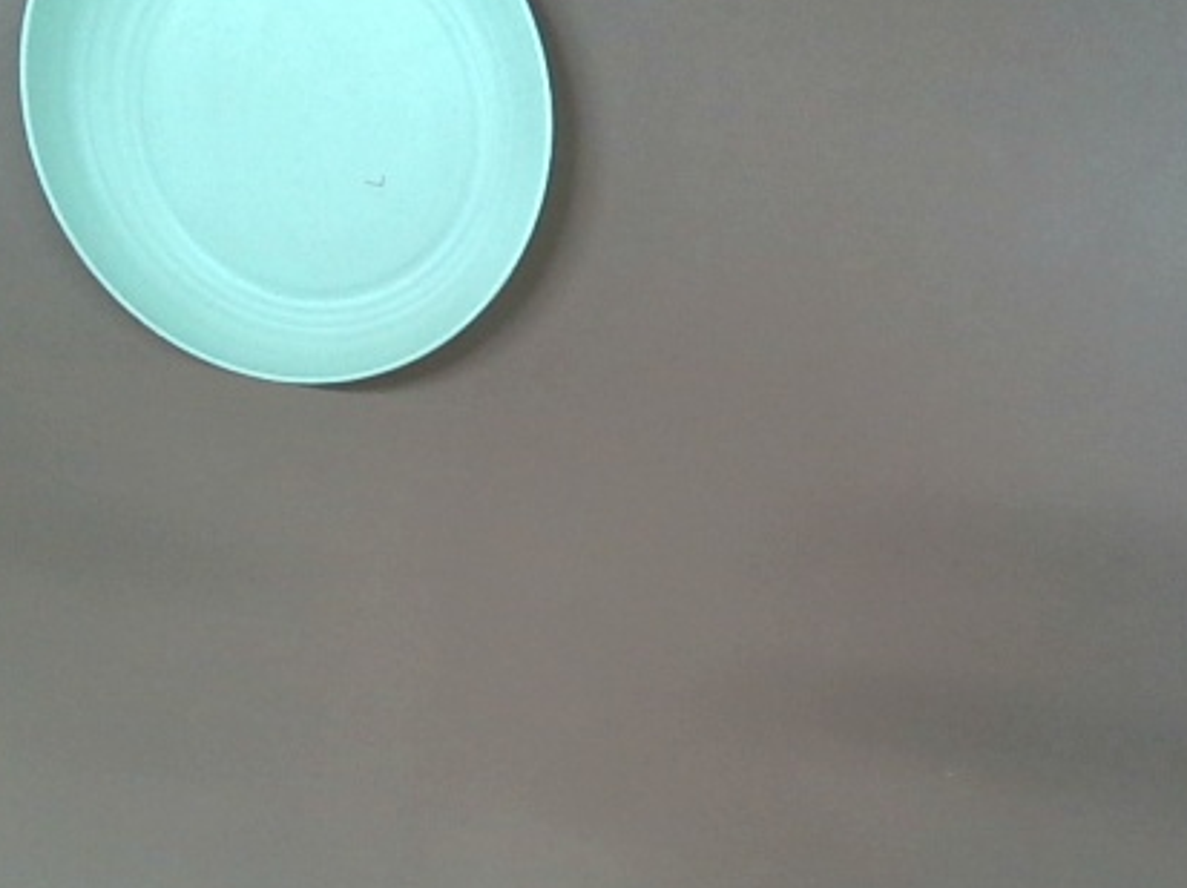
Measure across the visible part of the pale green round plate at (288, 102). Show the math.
Actual size ~ 22.6 cm
Edges: (27, 123), (550, 123)
Apparent size = 550 - 27 = 523 px
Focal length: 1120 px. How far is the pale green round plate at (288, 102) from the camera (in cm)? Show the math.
Depth = focal length * actual size / apparent size = 1120 * 22.6 / 523 = 48.4 cm
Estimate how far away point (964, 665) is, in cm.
56.5
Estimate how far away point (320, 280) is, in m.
0.510
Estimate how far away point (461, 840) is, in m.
0.607
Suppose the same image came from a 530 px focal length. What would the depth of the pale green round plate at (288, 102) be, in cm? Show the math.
Depth = focal length * actual size / apparent size = 530 * 22.6 / 523 = 22.9 cm
